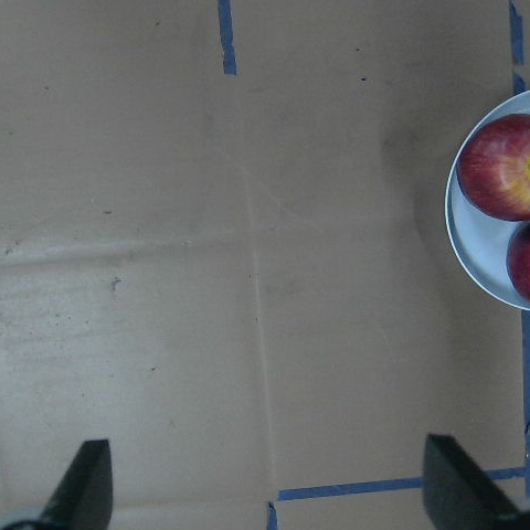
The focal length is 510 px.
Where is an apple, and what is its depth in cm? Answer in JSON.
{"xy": [517, 166], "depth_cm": 35.7}
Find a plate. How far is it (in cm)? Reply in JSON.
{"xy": [480, 236], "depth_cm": 42.3}
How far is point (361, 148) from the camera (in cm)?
42.4
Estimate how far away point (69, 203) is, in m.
0.429
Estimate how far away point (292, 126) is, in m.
0.422
